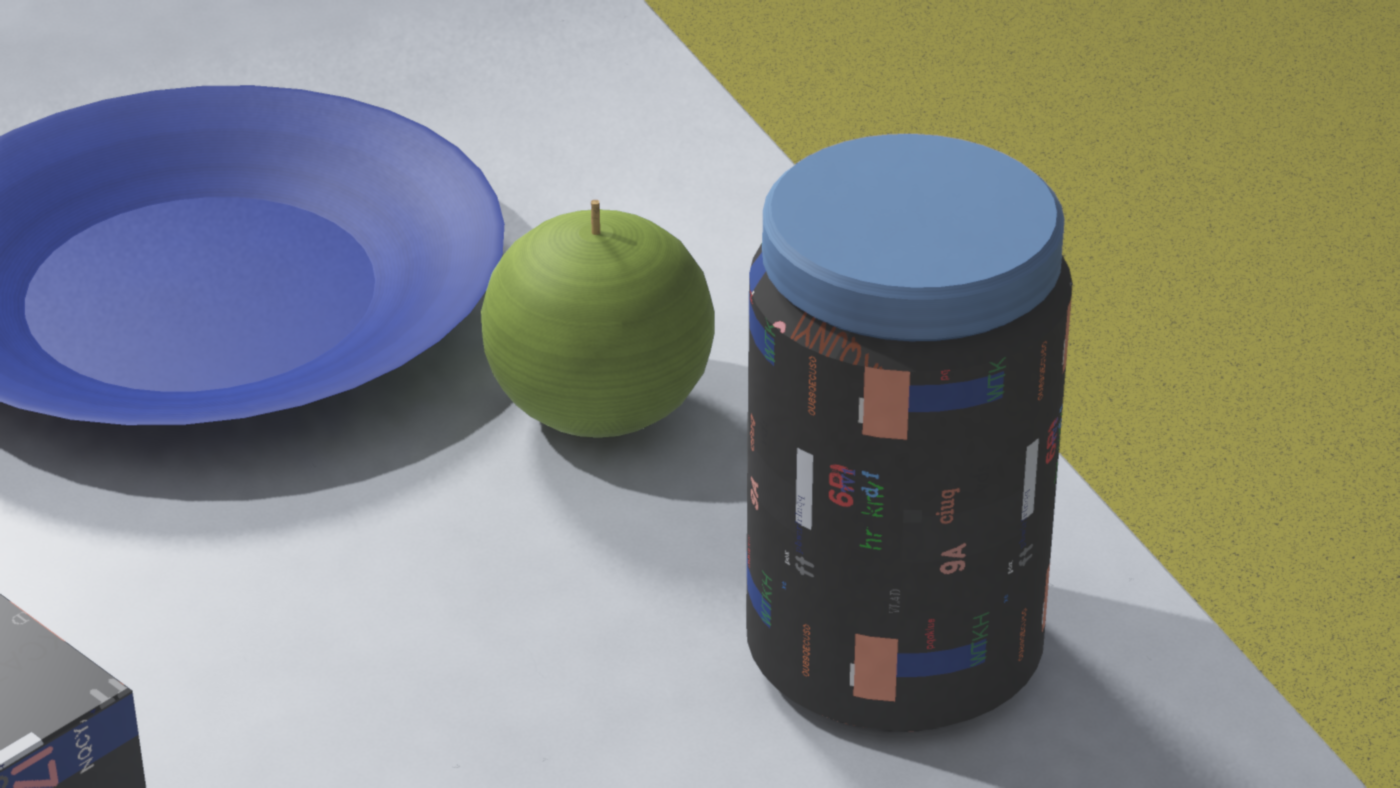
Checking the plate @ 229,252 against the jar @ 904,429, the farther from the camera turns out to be the plate.
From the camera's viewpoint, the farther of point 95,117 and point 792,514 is point 95,117.
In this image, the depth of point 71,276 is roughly 96.5 cm.
